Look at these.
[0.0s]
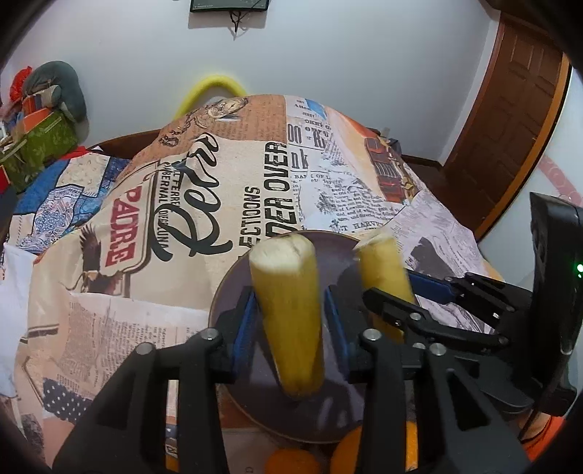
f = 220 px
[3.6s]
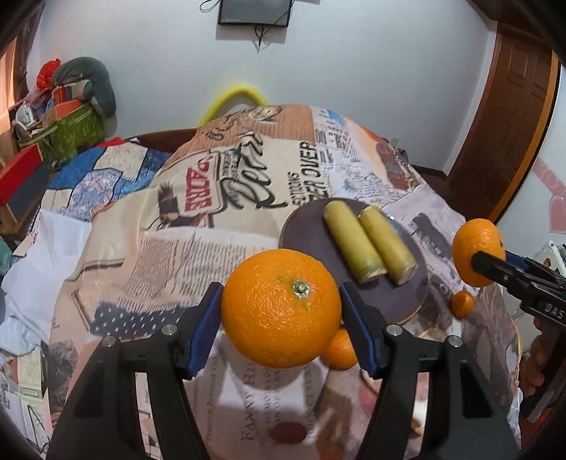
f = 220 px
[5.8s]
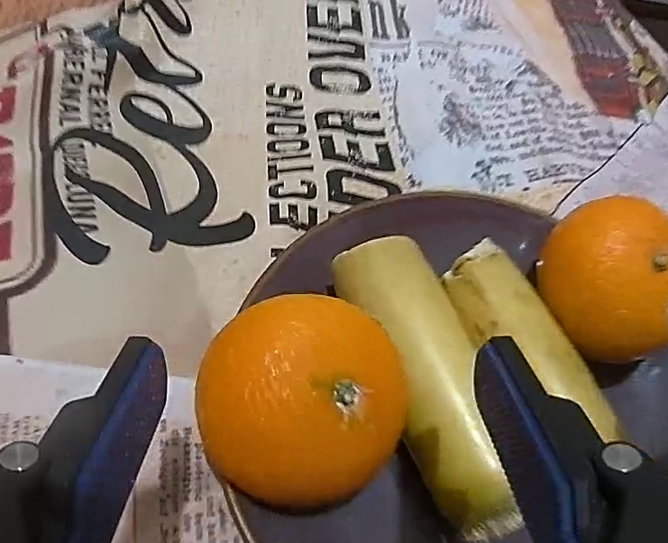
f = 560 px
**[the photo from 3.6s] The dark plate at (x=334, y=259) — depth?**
I'd estimate 0.250 m.

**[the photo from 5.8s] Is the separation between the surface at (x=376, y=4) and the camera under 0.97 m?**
yes

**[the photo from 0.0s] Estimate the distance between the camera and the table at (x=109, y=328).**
The depth is 0.128 m.

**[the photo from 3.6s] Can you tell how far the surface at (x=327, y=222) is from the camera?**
0.273 m.

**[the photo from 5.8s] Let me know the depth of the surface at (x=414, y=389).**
About 0.175 m from the camera.

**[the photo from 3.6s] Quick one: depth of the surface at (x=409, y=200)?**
0.394 m from the camera.

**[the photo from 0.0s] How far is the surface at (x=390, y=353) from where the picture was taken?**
0.063 m from the camera.

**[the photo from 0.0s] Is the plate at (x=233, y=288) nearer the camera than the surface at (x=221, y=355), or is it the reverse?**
The surface at (x=221, y=355).

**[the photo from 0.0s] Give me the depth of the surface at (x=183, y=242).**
Somewhere near 0.220 m.

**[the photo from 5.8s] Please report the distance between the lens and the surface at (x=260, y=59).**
0.342 m.

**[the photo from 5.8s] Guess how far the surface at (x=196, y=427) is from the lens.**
I'd say 0.178 m.

